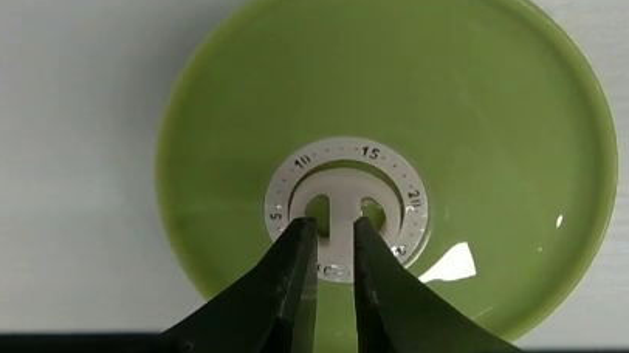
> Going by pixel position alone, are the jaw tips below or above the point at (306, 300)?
above
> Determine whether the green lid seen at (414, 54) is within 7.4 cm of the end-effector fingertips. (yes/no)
yes
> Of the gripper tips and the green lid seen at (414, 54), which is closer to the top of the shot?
the green lid seen at (414, 54)
